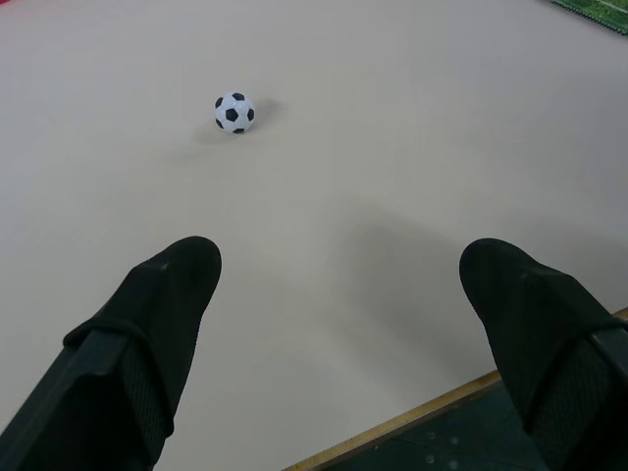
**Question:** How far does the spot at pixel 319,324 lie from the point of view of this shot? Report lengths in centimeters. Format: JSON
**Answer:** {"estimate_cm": 15.2}

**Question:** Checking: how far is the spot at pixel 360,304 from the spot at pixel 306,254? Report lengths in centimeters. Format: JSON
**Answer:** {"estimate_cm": 3.5}

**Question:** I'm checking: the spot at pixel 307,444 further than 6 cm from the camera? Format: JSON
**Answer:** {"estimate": true}

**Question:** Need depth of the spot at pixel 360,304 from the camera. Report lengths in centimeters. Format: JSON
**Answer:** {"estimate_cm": 15.3}

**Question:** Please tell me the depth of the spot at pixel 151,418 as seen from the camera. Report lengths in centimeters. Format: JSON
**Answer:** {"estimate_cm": 6.5}

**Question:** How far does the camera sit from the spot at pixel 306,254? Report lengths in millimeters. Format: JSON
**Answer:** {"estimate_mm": 173}

